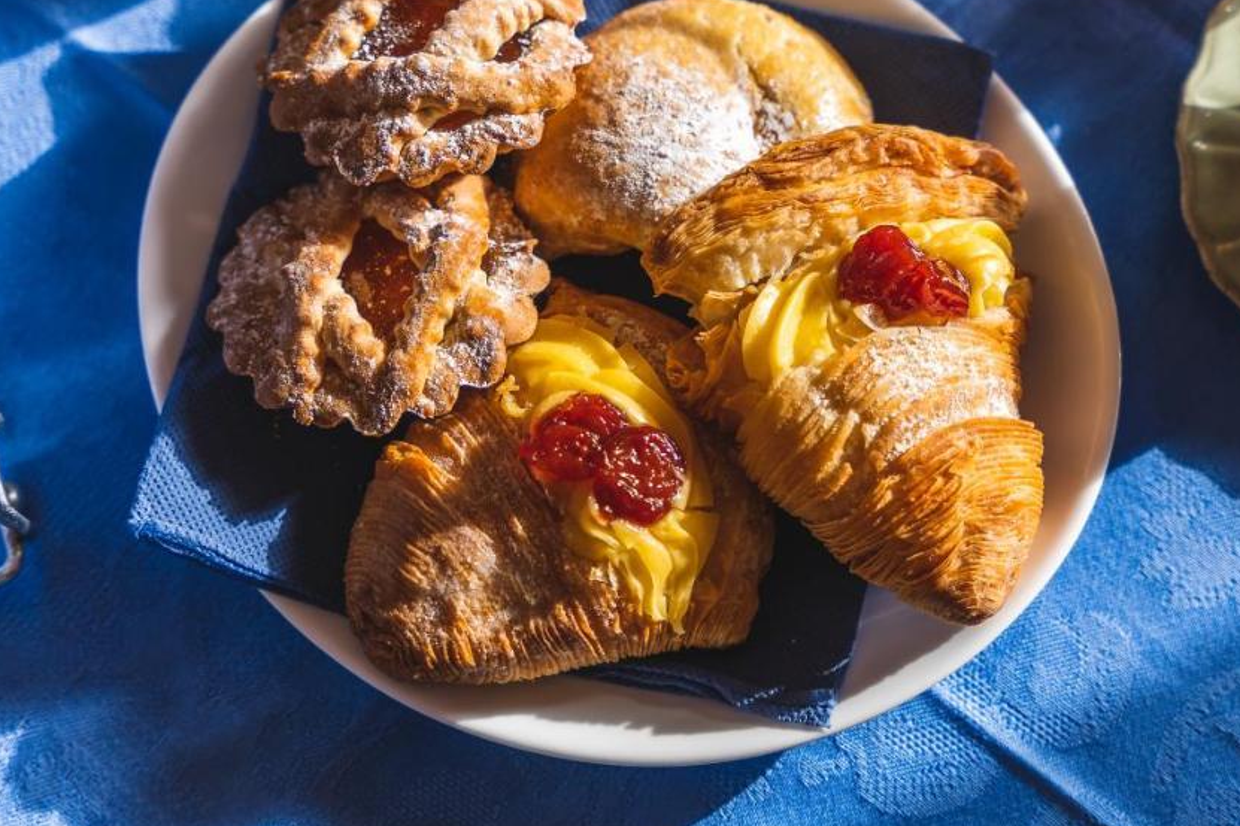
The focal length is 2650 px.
Between the round pastry with powdered sugar at x=678, y=117 and the jam tart at x=378, y=298, the distance is 3.3 inches.
The straight-line distance between the blue paper napkin at x=323, y=477 and the sfogliatella pastry at x=870, y=352 is 5.4 inches.
The estimated depth of the round pastry with powdered sugar at x=678, y=117 from the camera is 24.5 inches.
The range from the camera to the jam tart at x=378, y=298 is 24.6 inches.
A straight line from the surface at x=411, y=470 to the white round plate at x=888, y=629 would be 4.6 inches long.
The estimated depth of the surface at x=394, y=448 from the camera is 24.1 inches.
